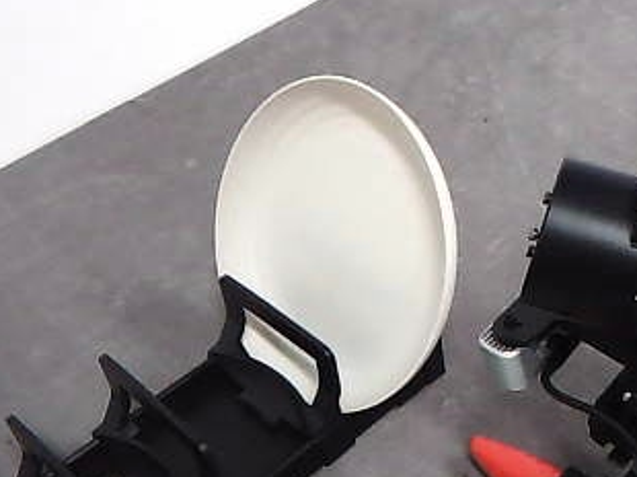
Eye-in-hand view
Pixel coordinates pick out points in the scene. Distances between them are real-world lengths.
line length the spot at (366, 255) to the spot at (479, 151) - 8.9 inches
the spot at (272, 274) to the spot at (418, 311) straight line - 4.8 inches
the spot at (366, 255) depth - 22.1 inches
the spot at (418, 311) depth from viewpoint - 20.6 inches
